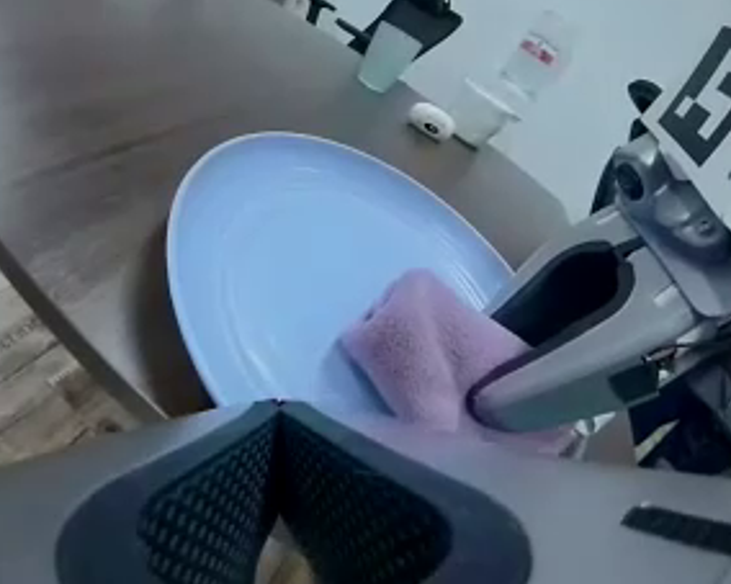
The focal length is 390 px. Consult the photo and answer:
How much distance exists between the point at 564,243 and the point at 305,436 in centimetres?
17.3

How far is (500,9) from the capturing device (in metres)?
2.04

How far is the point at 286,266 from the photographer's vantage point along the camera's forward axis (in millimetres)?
213

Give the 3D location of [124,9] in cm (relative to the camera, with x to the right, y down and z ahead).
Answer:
(-26.6, -32.2, 31.4)

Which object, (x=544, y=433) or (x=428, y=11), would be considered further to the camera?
(x=428, y=11)

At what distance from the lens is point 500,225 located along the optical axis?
498 mm

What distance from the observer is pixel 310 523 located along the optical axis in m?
0.10

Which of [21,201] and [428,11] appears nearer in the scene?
[21,201]

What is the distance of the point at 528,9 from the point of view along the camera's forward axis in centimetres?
200.1

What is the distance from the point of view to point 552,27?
76.93 inches

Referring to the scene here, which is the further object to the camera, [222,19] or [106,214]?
[222,19]

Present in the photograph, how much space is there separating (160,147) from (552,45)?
8.382 feet

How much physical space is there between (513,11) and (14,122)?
272.2 cm

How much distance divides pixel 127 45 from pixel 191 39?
10.4 centimetres

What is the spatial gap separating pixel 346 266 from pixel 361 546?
0.18 meters

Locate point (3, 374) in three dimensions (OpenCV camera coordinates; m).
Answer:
(-0.804, 0.233, 0.666)

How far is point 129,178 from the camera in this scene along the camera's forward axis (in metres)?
0.19

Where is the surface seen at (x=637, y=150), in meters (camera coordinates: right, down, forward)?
(0.122, -0.056, 0.154)

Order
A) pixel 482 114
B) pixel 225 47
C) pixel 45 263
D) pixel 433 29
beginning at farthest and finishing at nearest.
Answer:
pixel 433 29 → pixel 482 114 → pixel 225 47 → pixel 45 263

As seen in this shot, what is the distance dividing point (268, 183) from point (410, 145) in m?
0.32

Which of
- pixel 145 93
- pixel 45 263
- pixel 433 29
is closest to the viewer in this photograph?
pixel 45 263

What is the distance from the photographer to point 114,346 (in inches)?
5.34

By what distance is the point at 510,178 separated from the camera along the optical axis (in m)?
0.71
